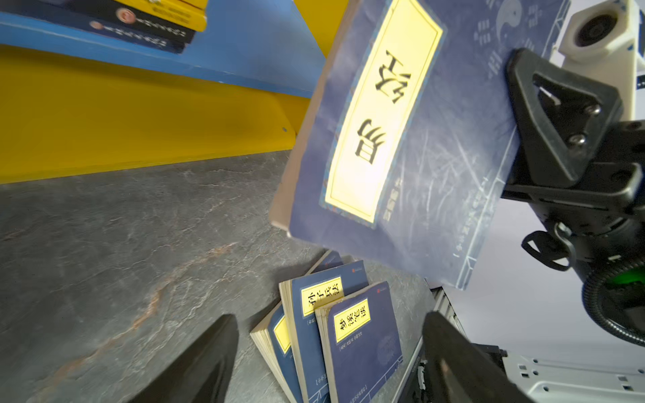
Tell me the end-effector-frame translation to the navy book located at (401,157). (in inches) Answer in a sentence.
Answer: The fingertips will meet the navy book located at (401,157) after a gripper-frame move of 1.5 in to the right, 2.2 in up and 1.8 in forward.
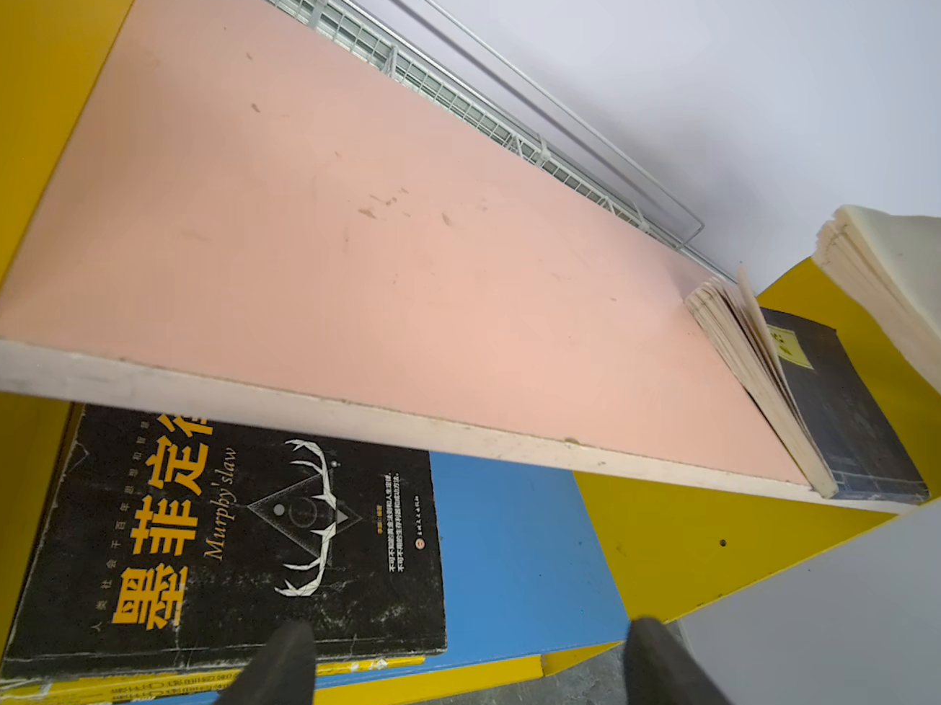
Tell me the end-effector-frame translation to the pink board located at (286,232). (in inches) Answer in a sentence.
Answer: The fingertips will meet the pink board after a gripper-frame move of 1.7 in to the left, 2.4 in up and 2.7 in forward.
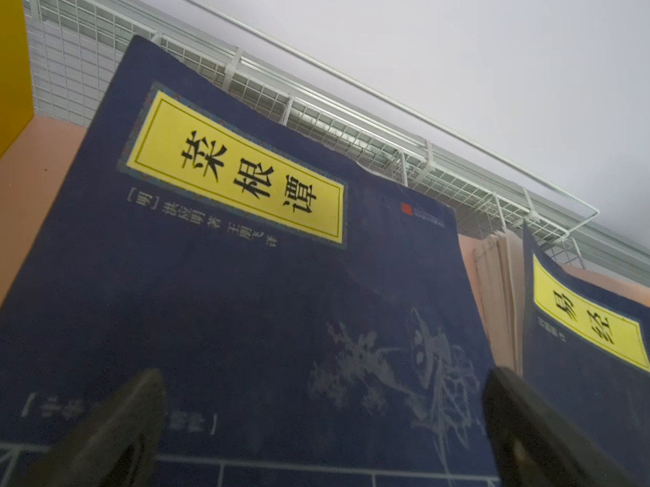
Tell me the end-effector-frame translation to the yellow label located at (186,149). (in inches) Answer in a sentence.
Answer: The fingertips will meet the yellow label located at (186,149) after a gripper-frame move of 2.0 in to the left, 1.5 in up and 2.8 in forward.
